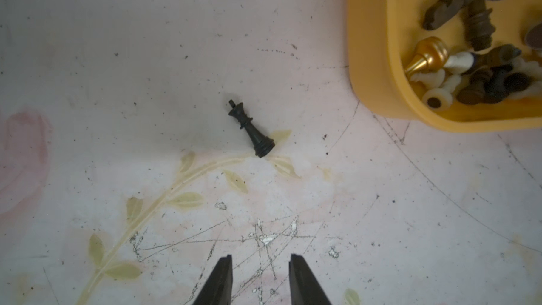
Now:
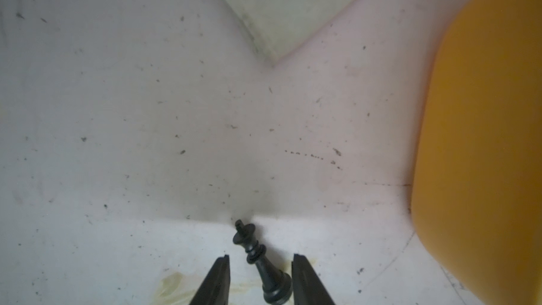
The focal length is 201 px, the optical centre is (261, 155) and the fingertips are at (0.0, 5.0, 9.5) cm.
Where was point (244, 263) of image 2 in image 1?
[239, 138]
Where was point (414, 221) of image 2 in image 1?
[356, 93]
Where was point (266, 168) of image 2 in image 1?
[246, 63]
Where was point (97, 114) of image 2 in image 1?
[124, 36]
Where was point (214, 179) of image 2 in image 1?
[211, 75]
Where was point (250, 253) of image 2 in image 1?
[242, 122]
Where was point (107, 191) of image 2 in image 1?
[135, 91]
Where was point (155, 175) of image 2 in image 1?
[168, 76]
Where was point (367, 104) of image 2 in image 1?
[309, 10]
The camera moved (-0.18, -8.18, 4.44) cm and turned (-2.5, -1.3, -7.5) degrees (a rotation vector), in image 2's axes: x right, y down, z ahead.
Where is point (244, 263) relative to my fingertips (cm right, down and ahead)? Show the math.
Same point in image 1: (239, 138)
Lens distortion: small
With the camera's turn undone = (239, 138) rotated by (2.5, 1.3, 7.5) degrees = (246, 127)
Parallax in y = 127 - 263 = -136 px
Pixels from centre = 127 - 155 = -28 px
Depth = (focal length × move down - pixels from centre × move ahead) / parallax = (201 × (-8.18) - (-28) × 4.44) / (-136) = (-1644.18 - (-124.32)) / (-136) = -1519.86 / (-136) = 11.2 cm
Right of the camera ≈ -0.9 cm
Down from the camera ≈ 5.7 cm
From the fingertips = (right, down, depth) - fingertips = (-0.9, 5.7, 11.2) - (0.0, 5.0, 9.5) = (-0.9, 0.7, 1.7) cm
Is that point where the fingertips would close? maybe
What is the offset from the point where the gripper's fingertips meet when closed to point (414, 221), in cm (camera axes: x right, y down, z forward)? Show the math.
Same point in image 1: (356, 93)
Lens distortion: small, but non-square pixels can throw off triangulation
Depth ≈ 11.2 cm
Right of the camera ≈ 8.6 cm
Down from the camera ≈ 3.5 cm
From the fingertips = (right, down, depth) - fingertips = (8.6, 3.5, 11.2) - (0.0, 5.0, 9.5) = (8.6, -1.5, 1.7) cm
Is that point where the fingertips would close? no
